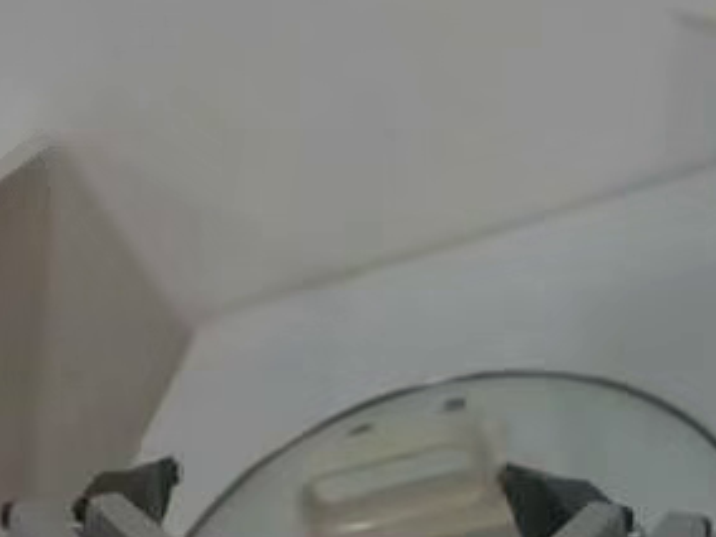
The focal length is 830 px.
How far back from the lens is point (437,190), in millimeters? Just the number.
670
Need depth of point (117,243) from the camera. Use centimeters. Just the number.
71.5
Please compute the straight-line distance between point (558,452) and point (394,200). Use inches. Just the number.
12.3
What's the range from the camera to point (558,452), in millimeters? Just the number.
409
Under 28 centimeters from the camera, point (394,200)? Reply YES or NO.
NO
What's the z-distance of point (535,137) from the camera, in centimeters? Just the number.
64.7
